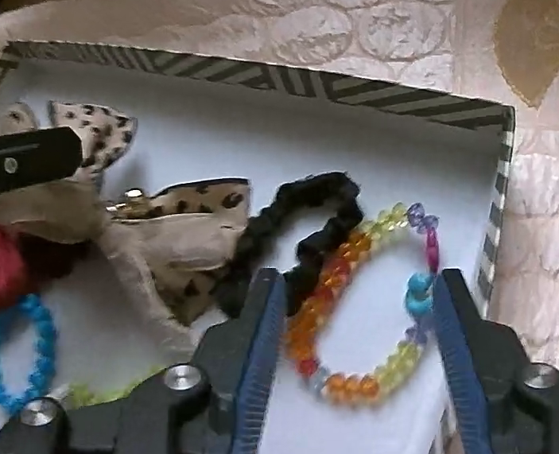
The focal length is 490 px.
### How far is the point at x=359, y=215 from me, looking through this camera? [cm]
The depth is 19.4 cm.

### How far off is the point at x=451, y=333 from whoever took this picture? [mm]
Close to 98 mm.

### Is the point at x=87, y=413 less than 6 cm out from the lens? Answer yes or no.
no

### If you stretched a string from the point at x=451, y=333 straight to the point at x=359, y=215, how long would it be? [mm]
Best guess: 99 mm.

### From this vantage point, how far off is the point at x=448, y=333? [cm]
Maybe 10.0 cm.

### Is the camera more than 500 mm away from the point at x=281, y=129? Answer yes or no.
no

